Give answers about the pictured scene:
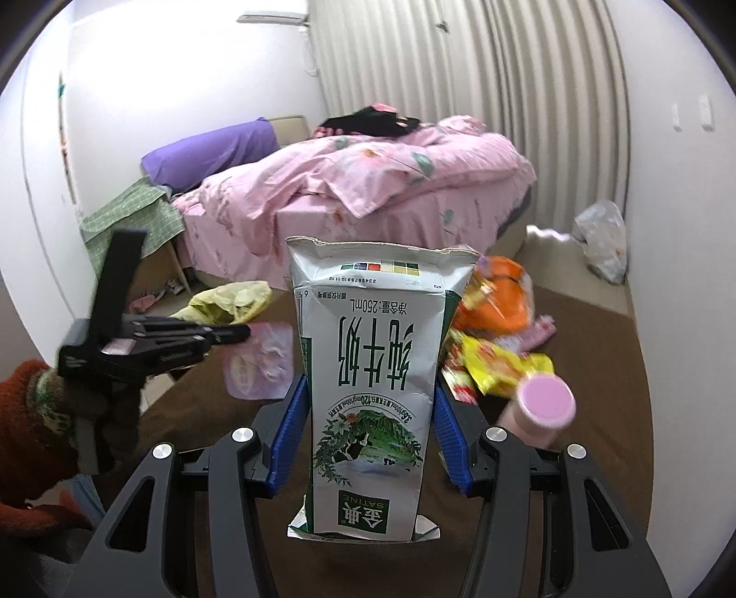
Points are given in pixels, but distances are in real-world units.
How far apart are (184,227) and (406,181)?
1494 mm

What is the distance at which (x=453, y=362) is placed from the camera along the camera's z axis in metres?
0.237

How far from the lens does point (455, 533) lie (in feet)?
0.502

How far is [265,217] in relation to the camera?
2.362 feet

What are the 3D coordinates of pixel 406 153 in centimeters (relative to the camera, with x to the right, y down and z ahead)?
(7.7, -31.6, 51.1)

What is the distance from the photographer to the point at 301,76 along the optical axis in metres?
2.112

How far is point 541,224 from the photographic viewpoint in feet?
5.841

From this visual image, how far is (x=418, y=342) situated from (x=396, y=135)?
3.002 feet

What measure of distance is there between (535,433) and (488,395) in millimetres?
86

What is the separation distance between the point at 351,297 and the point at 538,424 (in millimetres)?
158

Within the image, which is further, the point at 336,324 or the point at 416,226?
the point at 416,226

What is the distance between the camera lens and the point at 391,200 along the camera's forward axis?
0.498 m

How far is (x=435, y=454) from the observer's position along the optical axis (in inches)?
8.29

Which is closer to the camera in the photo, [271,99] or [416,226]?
[416,226]

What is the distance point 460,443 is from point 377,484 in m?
0.053

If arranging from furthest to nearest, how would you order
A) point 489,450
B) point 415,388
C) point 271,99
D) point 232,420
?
1. point 271,99
2. point 232,420
3. point 415,388
4. point 489,450

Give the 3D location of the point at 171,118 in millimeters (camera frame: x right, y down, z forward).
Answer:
(-1525, -1480, 1425)

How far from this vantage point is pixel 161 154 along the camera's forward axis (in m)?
1.421

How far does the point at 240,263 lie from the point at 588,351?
1126 millimetres

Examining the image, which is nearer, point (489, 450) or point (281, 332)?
point (489, 450)

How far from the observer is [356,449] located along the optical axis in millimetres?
105

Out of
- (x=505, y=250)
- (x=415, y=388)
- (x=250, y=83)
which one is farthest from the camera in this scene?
(x=250, y=83)

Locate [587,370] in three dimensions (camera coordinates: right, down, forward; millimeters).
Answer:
(253, 71, 252)
